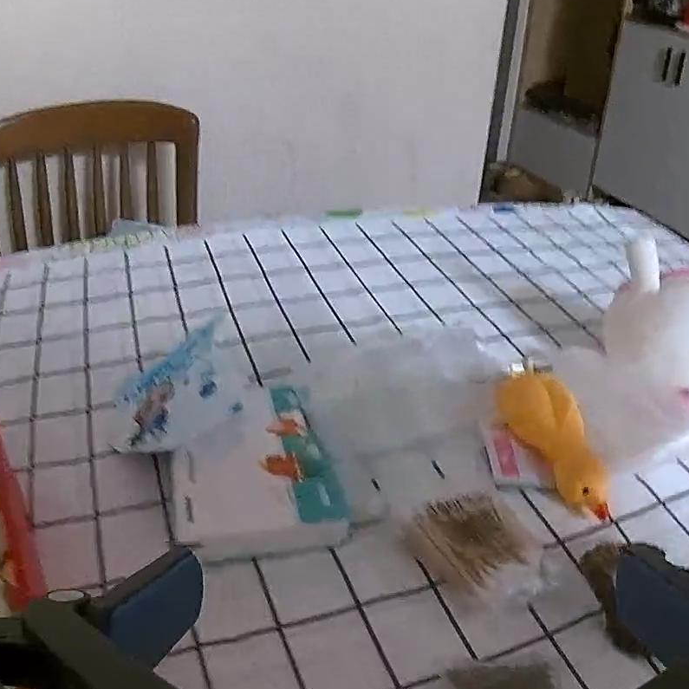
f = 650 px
### Sweeping your gaze from the left side of the picture, which of the white plush rabbit or the yellow plush duck would you notice later?
The white plush rabbit

### On a mirror-reversed display of this view, which side of the yellow plush duck would the white plush rabbit show up on, right or left?
Left

### If you cut the photo in half but wanted to keep the part of the red box at x=2, y=490, which half would you keep, left or right?
Left

### If arms enter from the left and right edges of the photo and the nearer arm always does the grasp, should the right arm take the red box at x=2, y=490?
No

